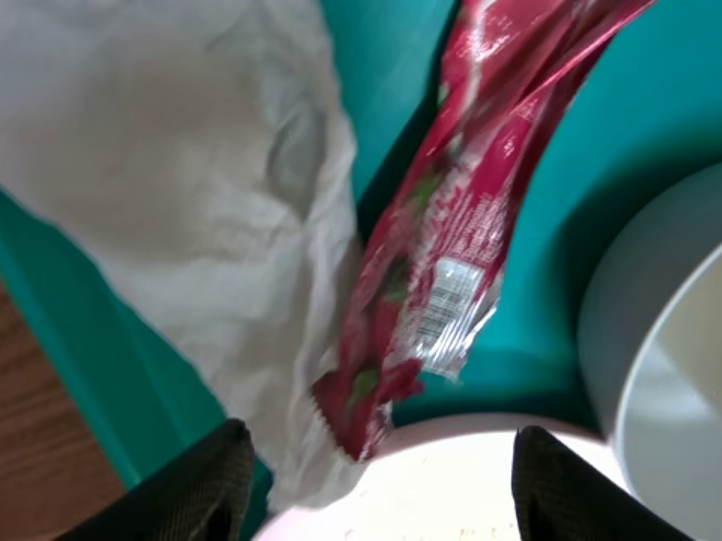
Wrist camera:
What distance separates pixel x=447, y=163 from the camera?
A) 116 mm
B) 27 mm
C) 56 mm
A

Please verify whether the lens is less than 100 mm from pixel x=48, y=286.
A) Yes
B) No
B

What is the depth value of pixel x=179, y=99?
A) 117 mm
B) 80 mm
A

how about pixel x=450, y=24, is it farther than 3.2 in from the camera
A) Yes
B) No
A

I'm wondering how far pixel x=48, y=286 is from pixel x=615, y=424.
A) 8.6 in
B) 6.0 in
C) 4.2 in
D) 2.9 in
B

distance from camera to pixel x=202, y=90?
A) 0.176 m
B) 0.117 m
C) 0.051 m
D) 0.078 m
B

